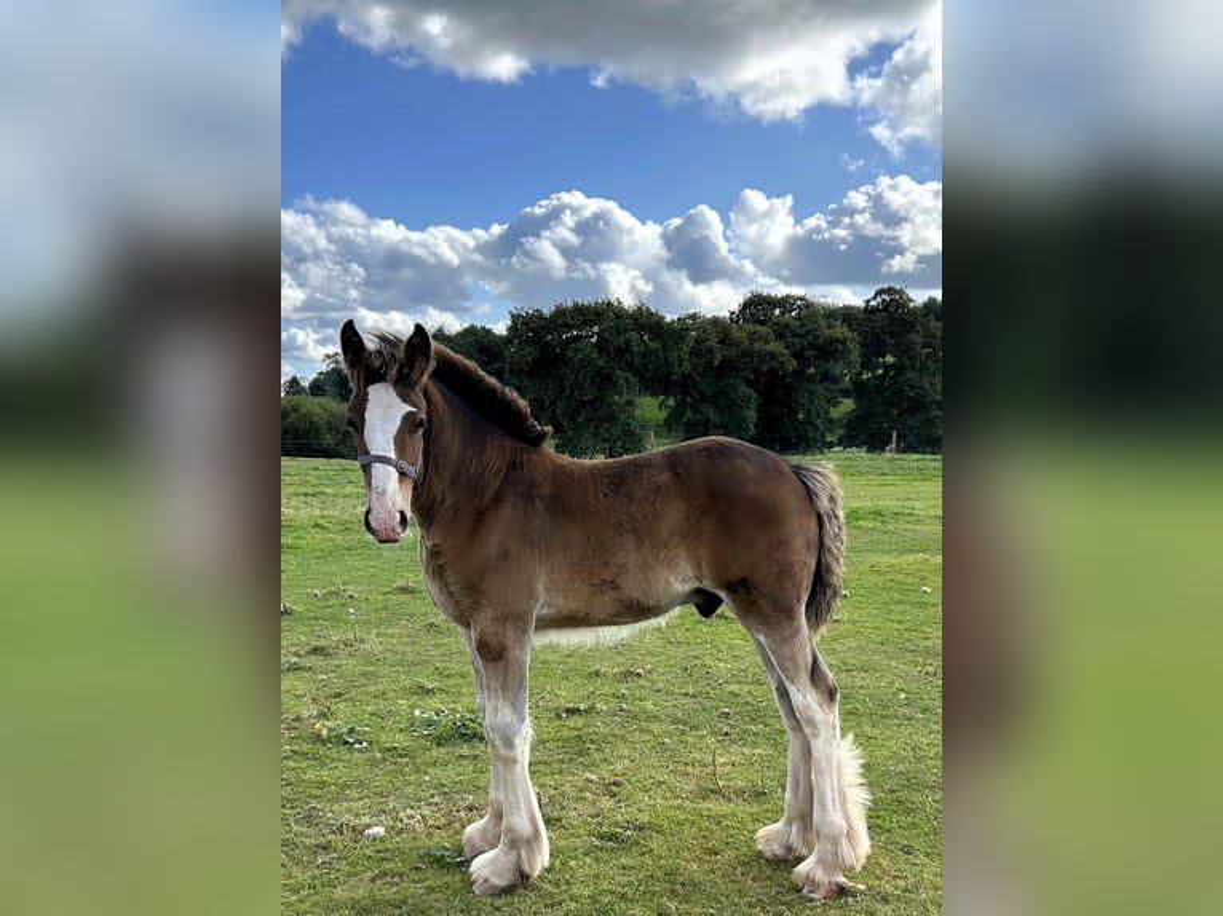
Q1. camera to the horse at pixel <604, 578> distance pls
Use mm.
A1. 2106 mm

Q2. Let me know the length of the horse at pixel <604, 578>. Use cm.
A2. 182 cm

